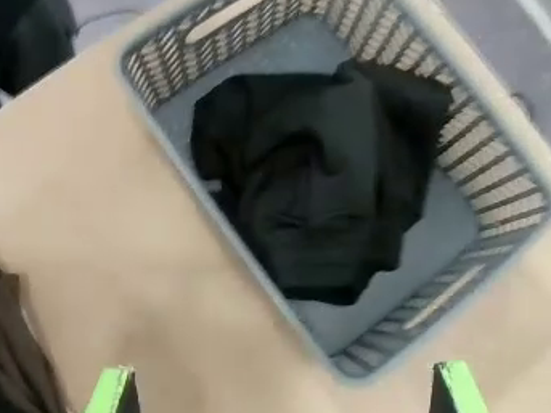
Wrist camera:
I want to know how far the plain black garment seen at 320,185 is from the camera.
Depth: 36.4 centimeters.
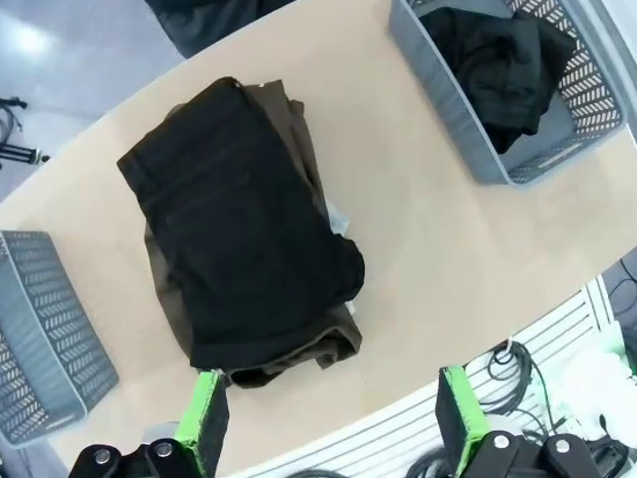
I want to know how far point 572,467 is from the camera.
Depth: 7.8 centimeters.
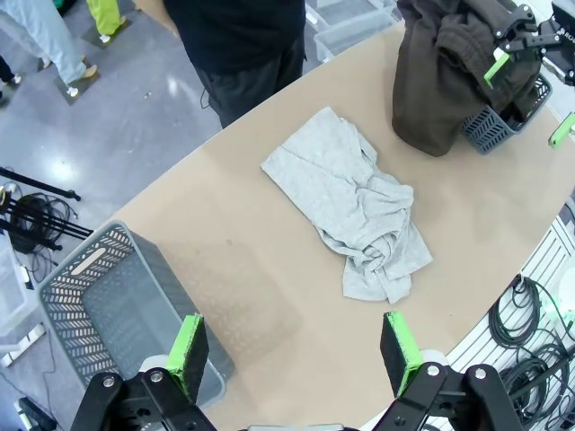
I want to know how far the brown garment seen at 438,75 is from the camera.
Depth: 47.2 centimeters.
